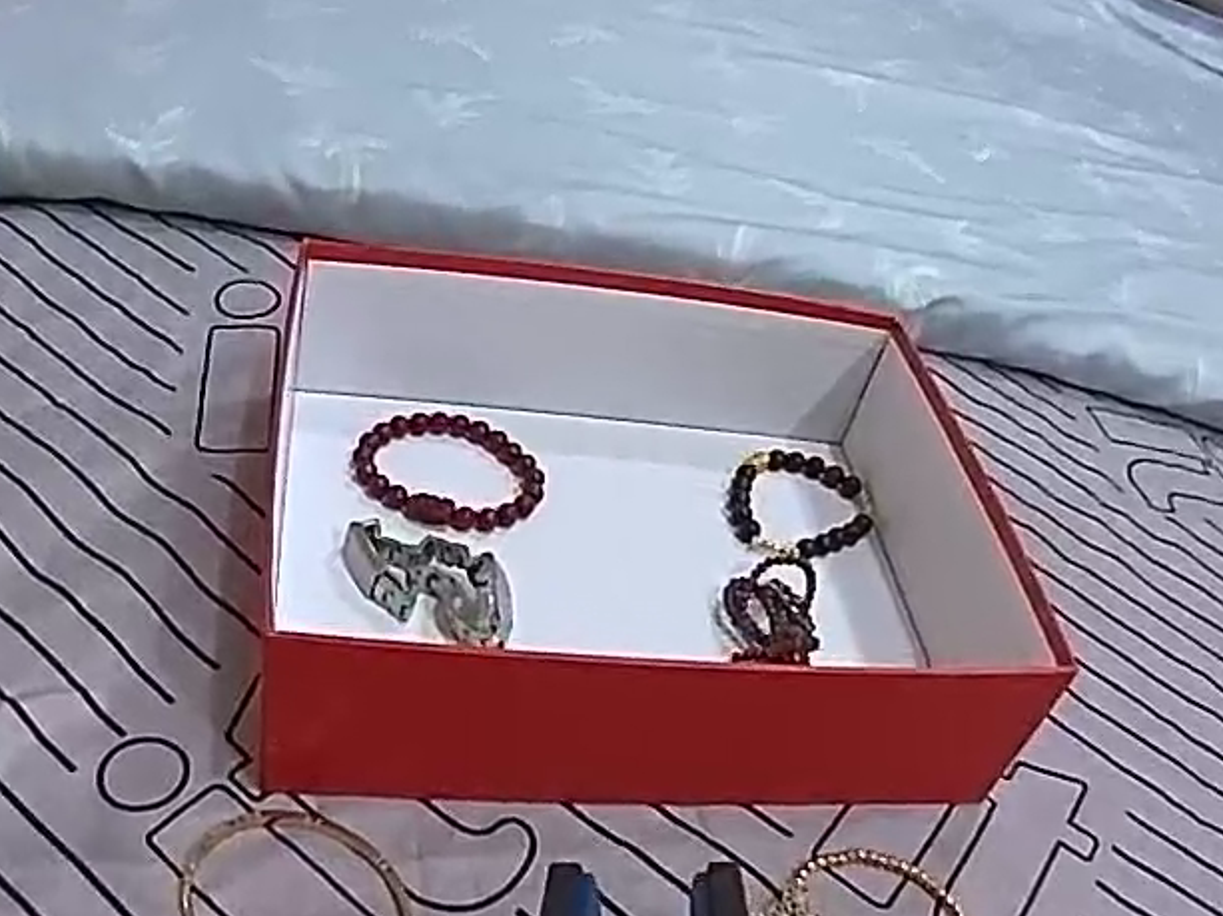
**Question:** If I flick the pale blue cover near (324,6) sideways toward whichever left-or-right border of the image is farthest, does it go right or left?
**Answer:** right

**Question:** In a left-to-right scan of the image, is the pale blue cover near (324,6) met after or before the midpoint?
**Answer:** before

